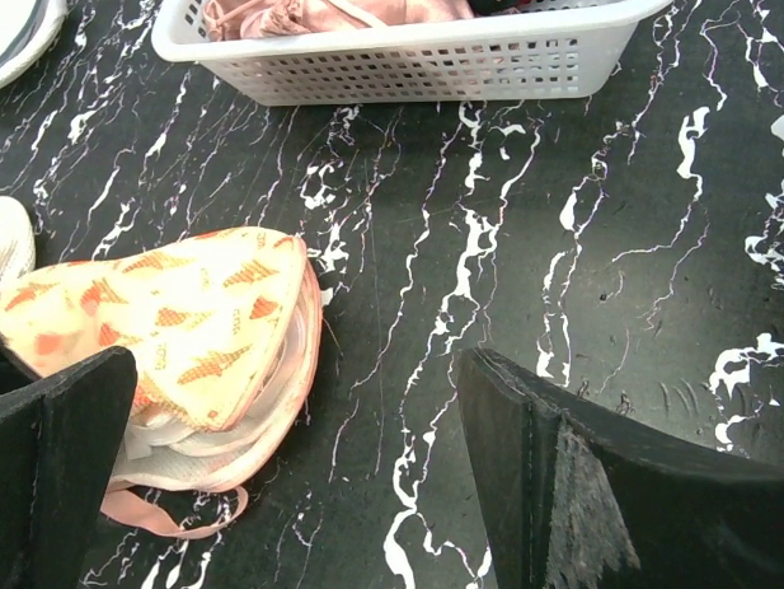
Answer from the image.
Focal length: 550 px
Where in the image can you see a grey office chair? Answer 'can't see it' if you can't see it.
can't see it
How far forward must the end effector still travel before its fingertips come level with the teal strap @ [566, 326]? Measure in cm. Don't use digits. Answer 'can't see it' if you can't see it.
can't see it
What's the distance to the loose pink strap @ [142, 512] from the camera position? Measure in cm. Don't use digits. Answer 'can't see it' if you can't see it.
Thirty-seven centimetres.
